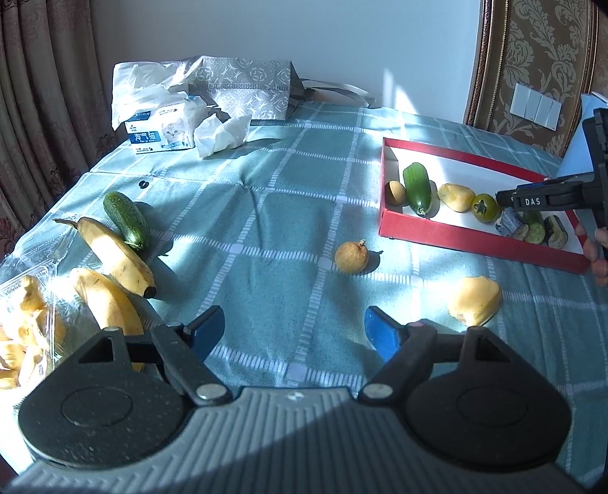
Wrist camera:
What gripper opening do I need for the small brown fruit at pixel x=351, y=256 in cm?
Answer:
3.0 centimeters
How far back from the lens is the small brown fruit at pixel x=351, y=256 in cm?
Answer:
23.8 centimeters
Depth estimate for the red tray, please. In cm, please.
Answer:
24.8 centimeters
